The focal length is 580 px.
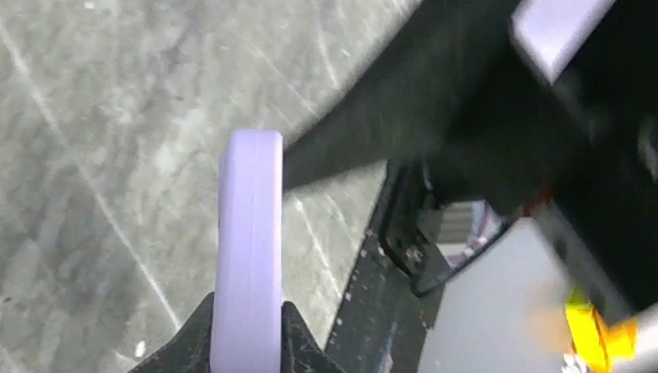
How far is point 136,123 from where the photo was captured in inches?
11.68

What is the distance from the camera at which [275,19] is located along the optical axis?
39.5 centimetres

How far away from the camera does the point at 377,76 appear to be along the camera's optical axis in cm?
16.8

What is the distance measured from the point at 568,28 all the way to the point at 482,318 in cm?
35.1

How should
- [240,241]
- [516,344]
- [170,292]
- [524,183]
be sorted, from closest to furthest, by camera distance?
1. [240,241]
2. [524,183]
3. [170,292]
4. [516,344]

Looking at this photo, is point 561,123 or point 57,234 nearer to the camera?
point 561,123

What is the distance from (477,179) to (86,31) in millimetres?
199

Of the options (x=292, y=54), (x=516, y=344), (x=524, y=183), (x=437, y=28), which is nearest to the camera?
(x=437, y=28)

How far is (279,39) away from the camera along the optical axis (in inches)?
15.58

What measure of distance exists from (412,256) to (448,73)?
330mm

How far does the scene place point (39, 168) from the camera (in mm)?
252

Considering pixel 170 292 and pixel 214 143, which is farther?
pixel 214 143

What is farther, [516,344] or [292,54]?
[516,344]

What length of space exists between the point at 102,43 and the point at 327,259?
20.7cm

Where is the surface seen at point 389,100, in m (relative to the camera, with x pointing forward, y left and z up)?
(0.169, -0.017, 0.024)

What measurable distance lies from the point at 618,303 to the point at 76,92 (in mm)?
240

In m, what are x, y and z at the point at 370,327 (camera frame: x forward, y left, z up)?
(0.440, -0.031, -0.108)

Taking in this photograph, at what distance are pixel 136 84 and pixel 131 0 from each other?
0.044 metres

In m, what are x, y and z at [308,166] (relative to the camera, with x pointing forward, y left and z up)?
(0.177, 0.006, 0.006)

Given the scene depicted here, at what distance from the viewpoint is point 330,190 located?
423mm

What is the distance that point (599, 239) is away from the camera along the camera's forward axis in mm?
178

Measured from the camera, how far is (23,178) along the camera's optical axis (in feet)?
0.805

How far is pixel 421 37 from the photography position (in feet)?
0.534
